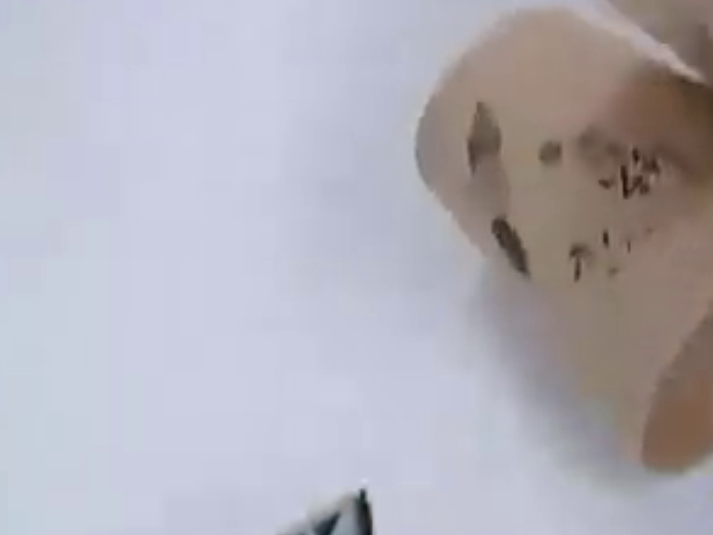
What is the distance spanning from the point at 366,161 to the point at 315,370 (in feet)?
0.188

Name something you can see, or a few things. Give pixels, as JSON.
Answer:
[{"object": "brown paper cup", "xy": [655, 237]}]

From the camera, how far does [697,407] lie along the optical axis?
0.236 metres

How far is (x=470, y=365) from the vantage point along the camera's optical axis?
27.3 centimetres

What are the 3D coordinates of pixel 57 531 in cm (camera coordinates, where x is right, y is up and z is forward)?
(-9.2, -8.1, 34.2)

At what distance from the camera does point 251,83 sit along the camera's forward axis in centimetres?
31.3

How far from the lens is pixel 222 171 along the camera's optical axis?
316 millimetres

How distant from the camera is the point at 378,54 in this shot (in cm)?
29.2

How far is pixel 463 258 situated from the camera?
27.6 centimetres

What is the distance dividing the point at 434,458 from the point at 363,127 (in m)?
0.088

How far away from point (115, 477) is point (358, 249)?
0.107m

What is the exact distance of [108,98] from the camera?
339 mm

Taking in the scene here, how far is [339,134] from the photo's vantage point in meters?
0.296

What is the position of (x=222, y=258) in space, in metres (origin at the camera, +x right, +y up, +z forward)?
(-0.038, 0.002, 0.315)

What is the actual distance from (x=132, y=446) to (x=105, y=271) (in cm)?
5.3
